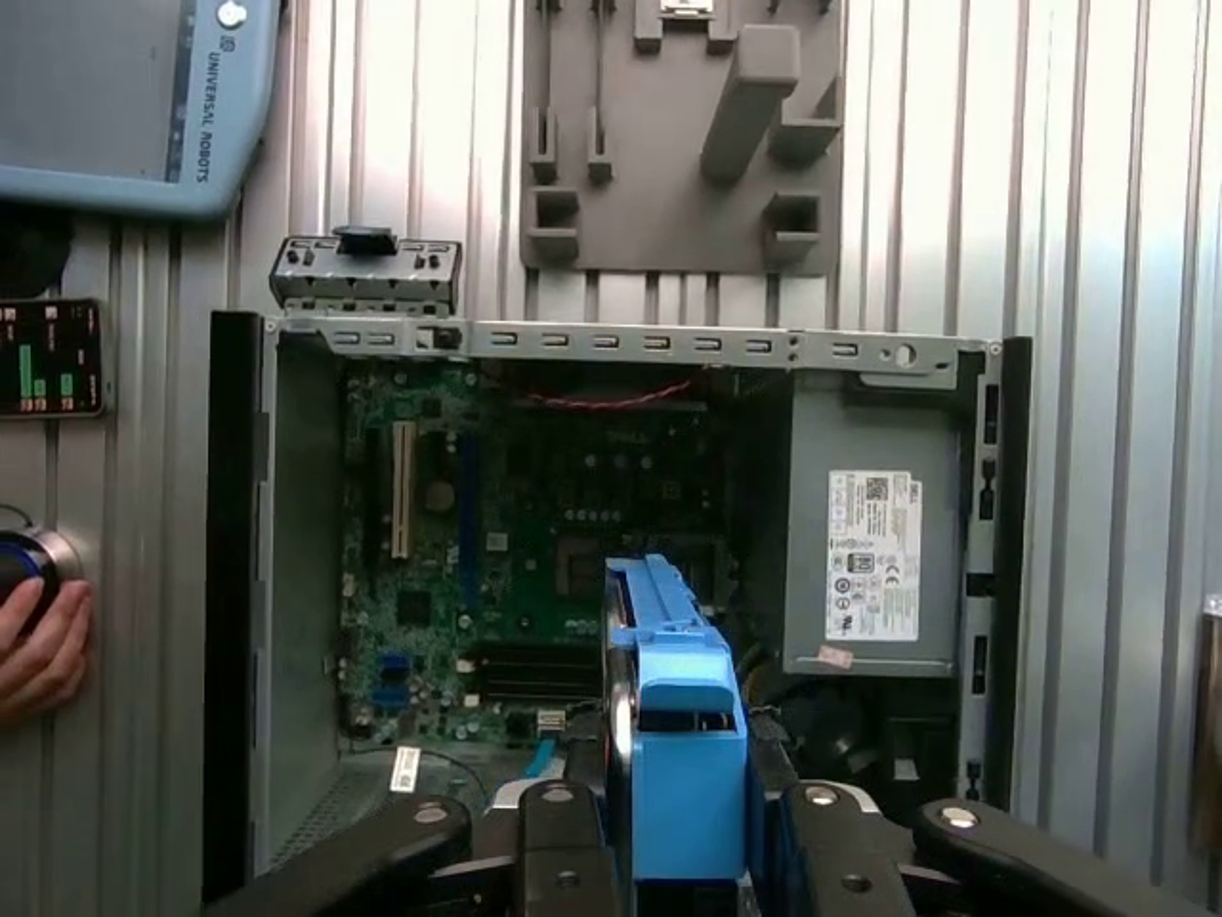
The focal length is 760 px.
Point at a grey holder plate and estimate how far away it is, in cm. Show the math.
Pixel: (707, 170)
Edge pixels: (523, 132), (838, 138)
Apparent span = sqrt((838 - 523)^2 + (138 - 132)^2) = 315 px
Actual span: about 19.6 cm
Depth = focal length * actual span / apparent span = 760 * 19.6 / 315 = 47.3 cm
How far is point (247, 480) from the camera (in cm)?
32.8
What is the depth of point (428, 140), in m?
0.50
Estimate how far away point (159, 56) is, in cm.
45.9
